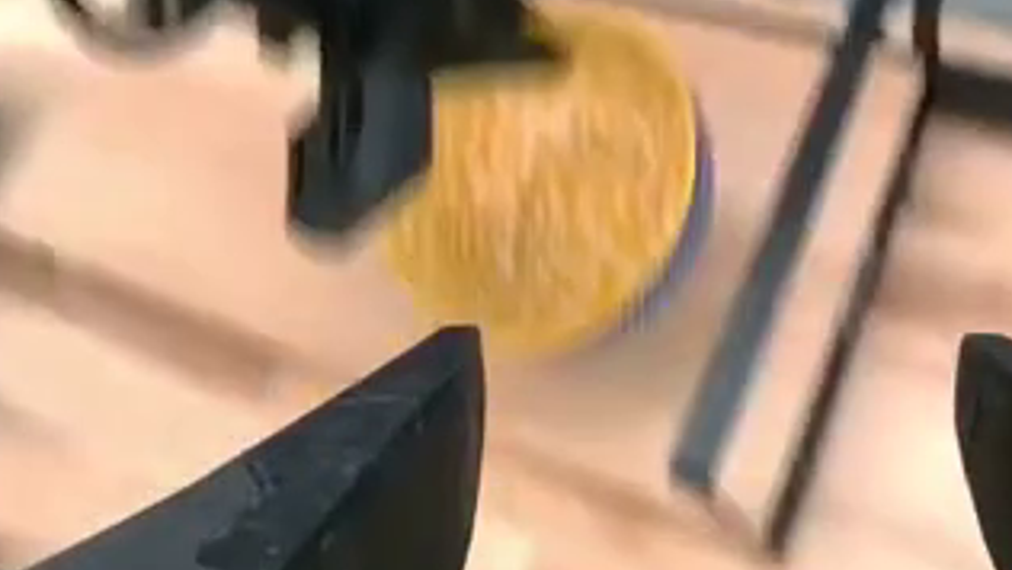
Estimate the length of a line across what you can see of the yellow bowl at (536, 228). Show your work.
True size ≈ 12.8 cm
Edges: (493, 343), (615, 13)
Size in the image = √((615 - 493)² + (343 - 13)²) = 352 px
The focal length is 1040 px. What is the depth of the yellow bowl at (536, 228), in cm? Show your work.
Depth = focal length × true size / size in the image = 1040 × 12.8 / 352 = 37.8 cm
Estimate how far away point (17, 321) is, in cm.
52.8
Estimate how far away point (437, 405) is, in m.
0.090
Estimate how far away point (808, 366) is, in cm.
38.2
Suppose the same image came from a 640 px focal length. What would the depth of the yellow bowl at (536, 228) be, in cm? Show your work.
Depth = focal length × true size / size in the image = 640 × 12.8 / 352 = 23.3 cm
